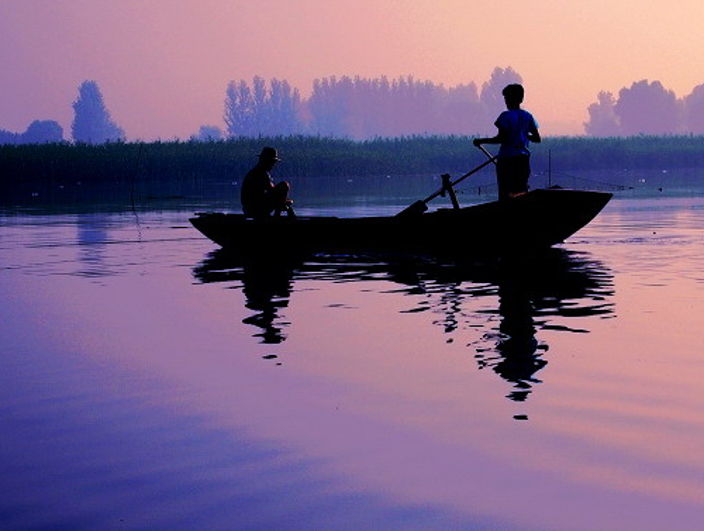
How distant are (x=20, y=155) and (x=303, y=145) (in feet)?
62.3

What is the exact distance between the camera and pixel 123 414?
911 cm

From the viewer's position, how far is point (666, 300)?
1480cm

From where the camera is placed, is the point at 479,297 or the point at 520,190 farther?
the point at 520,190

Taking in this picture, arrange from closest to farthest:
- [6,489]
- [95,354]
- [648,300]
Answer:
[6,489] < [95,354] < [648,300]

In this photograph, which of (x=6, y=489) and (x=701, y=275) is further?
(x=701, y=275)

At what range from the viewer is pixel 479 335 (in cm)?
1225

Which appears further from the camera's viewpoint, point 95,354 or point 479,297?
point 479,297

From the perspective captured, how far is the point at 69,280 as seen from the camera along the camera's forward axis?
19464mm

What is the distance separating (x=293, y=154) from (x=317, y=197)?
2005 cm

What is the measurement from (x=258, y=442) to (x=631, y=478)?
255 cm

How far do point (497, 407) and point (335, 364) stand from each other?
2.50 m

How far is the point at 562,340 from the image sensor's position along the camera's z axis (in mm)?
11774

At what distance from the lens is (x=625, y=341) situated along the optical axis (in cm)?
1163

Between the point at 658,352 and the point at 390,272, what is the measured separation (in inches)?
350

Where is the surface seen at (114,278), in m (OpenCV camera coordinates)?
(-3.91, 0.21, 19.75)

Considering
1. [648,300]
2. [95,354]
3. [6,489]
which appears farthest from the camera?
[648,300]

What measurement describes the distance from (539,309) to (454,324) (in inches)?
63.2

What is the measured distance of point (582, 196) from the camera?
1912cm

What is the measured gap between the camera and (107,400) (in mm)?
9699

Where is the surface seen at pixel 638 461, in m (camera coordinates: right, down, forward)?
(1.76, 1.20, 7.12)

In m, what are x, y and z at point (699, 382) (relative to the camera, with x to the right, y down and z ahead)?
(2.84, 0.96, 9.49)

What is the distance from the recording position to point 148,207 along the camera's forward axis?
4767cm
